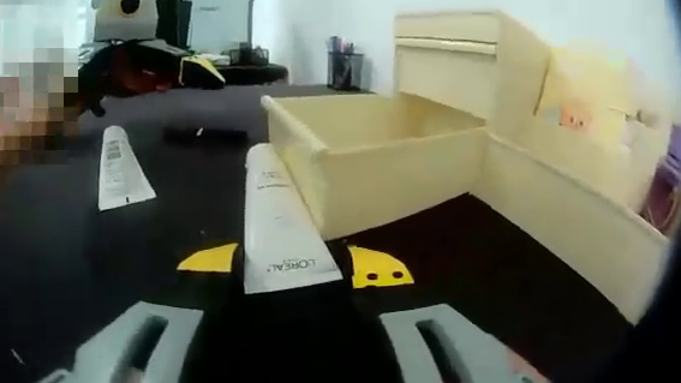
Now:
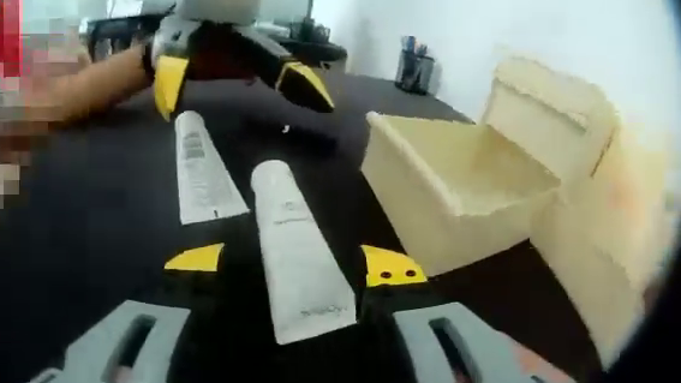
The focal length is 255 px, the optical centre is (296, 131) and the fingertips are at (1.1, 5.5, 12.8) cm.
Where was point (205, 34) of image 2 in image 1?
[113, 51]
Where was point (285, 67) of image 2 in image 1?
[182, 61]
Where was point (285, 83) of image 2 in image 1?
[185, 75]
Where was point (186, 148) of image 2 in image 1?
[107, 152]
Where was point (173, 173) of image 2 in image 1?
[99, 176]
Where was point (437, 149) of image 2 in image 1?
[344, 123]
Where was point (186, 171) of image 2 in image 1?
[105, 170]
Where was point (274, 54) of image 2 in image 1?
[173, 54]
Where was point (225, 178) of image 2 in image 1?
[137, 172]
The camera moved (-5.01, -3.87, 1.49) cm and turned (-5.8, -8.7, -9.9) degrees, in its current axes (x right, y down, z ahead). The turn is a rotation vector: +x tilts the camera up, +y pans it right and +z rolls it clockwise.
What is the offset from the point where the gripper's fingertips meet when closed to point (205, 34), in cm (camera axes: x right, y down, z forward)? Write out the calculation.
Match in image 1: (113, 51)
Lens distortion: too large to triangulate
Estimated depth ~ 21.6 cm
Right of the camera ~ -8.5 cm
Down from the camera ~ -9.1 cm
From the fingertips = (right, down, depth) - fingertips = (-8.5, -9.1, 21.6) - (1.1, 5.5, 12.8) = (-9.6, -14.6, 8.8) cm
Between the fingers? no
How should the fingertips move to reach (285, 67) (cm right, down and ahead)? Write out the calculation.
Match in image 1: (182, 61)
Lens distortion: too large to triangulate
Estimated depth ~ 20.5 cm
Right of the camera = (x - centre x) * depth / focal length = (285 - 296) * 20.5 / 255 = -0.9 cm
Down from the camera = (y - centre y) * depth / focal length = (67 - 131) * 20.5 / 255 = -5.1 cm
From the fingertips = (right, down, depth) - fingertips = (-0.9, -5.1, 20.5) - (1.1, 5.5, 12.8) = (-2.0, -10.6, 7.7) cm
Between the fingers? no
